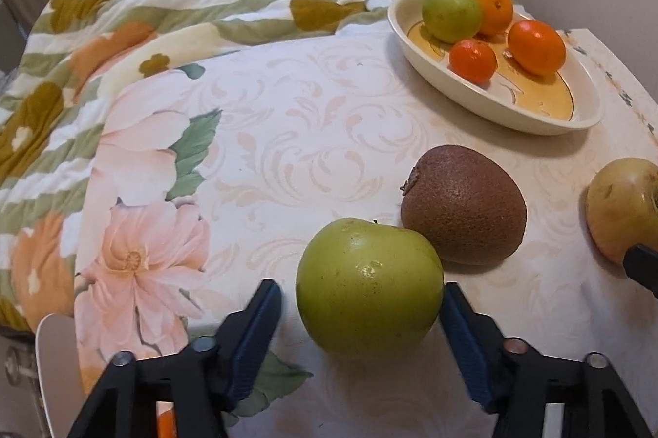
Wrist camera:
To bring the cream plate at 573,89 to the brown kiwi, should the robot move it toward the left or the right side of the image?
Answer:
left
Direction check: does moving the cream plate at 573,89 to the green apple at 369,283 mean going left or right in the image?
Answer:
left
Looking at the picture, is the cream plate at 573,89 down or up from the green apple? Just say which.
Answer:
up
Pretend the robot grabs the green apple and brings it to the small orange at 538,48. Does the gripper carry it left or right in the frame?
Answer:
right
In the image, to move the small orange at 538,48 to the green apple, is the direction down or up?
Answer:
down
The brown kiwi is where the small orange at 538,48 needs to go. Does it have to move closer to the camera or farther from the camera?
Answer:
closer
